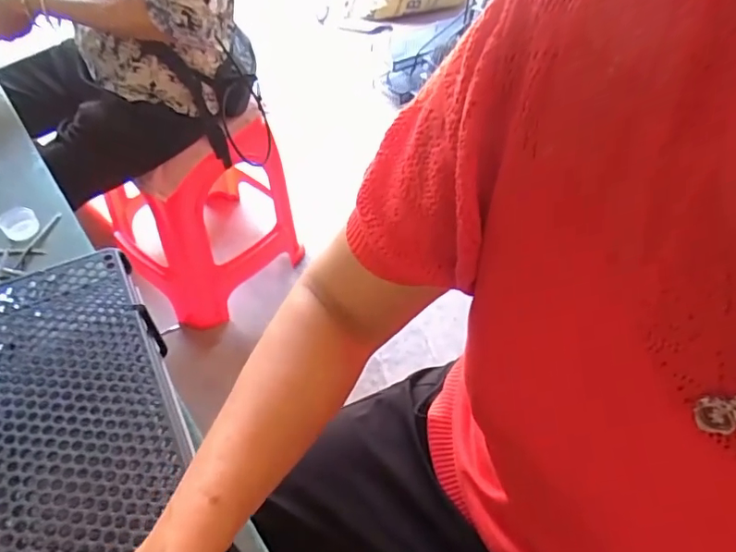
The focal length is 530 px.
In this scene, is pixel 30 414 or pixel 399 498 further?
pixel 399 498

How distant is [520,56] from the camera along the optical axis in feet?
0.741

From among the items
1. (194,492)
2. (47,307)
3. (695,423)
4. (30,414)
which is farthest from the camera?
(47,307)

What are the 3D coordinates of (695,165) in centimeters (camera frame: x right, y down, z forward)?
(12.7, -4.2, 20.7)

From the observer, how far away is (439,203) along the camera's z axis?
0.276m

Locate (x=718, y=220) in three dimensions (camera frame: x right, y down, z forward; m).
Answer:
(0.136, -0.021, 0.207)

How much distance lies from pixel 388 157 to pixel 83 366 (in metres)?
0.320

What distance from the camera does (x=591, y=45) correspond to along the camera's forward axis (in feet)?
0.690

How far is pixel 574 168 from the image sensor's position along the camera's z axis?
0.753 ft

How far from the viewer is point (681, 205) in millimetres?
213

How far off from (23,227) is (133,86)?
1.217 ft

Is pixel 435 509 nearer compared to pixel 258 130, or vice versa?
pixel 435 509

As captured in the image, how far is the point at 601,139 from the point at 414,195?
99 millimetres

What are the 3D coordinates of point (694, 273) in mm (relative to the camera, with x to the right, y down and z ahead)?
(133, -1, 217)

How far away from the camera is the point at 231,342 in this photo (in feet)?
4.360

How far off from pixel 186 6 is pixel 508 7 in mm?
712

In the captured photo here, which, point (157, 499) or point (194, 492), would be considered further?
point (157, 499)

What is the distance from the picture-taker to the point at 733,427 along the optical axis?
22.9cm

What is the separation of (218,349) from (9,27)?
770mm

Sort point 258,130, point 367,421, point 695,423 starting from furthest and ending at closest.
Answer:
point 258,130 > point 367,421 > point 695,423

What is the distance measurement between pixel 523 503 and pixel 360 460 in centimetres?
21.3

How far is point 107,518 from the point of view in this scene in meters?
0.359

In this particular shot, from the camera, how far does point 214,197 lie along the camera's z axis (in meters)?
1.658
